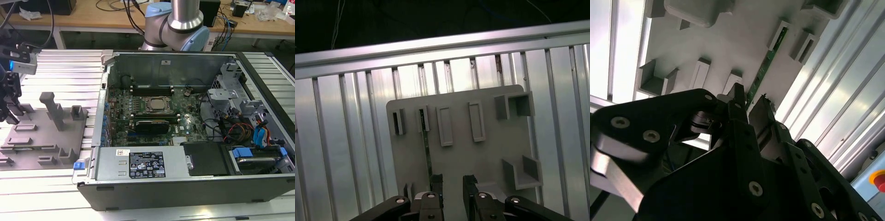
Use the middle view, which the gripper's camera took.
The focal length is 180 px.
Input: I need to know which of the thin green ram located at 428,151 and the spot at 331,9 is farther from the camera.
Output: The spot at 331,9.
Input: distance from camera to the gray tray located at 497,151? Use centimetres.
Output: 27.4 centimetres.
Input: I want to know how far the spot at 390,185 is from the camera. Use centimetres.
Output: 27.5 centimetres.
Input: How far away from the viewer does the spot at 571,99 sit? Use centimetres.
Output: 28.6 centimetres.
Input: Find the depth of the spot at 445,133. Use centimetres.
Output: 26.2 centimetres.
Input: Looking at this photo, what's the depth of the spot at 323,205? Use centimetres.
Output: 27.1 centimetres.
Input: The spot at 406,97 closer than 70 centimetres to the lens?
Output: Yep.
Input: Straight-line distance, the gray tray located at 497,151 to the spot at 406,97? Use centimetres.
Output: 16.0 centimetres.
